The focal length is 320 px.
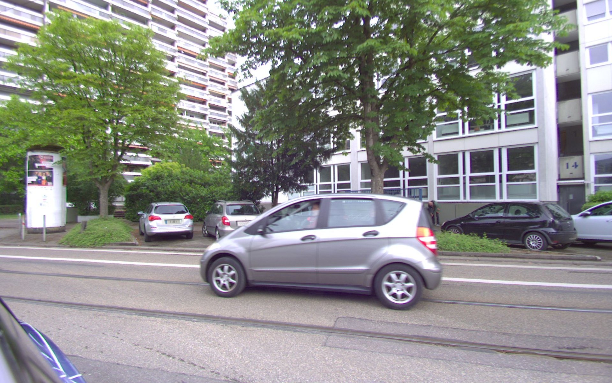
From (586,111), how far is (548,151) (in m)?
6.89

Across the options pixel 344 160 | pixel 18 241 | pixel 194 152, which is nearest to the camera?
pixel 18 241

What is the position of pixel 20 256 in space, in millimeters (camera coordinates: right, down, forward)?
(-8129, 1845, 9200)

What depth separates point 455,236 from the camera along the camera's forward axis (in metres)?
3.98

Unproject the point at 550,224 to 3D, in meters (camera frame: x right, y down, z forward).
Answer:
(6.73, 0.89, 8.57)

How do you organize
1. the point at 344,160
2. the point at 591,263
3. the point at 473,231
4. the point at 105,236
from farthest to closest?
the point at 344,160, the point at 105,236, the point at 591,263, the point at 473,231

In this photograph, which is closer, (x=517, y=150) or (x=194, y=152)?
(x=517, y=150)

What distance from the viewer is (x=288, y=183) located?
57.0 ft

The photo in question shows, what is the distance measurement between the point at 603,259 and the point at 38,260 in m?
13.8

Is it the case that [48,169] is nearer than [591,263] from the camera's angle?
No

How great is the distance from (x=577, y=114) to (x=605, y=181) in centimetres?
643

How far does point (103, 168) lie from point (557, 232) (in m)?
17.8

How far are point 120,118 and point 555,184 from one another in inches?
980

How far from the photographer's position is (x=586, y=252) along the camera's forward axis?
27.5ft

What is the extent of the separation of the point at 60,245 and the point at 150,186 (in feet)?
29.2

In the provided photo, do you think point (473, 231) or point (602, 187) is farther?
point (602, 187)

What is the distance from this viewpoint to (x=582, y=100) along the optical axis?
20304 millimetres

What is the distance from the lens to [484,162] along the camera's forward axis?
24.5 metres

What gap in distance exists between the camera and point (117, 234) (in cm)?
1184

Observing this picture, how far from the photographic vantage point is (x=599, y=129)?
20.5 m

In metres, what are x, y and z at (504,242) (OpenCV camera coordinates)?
(2.52, 0.63, 3.95)

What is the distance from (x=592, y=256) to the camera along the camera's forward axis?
24.4 feet

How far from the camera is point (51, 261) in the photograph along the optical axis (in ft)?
26.7
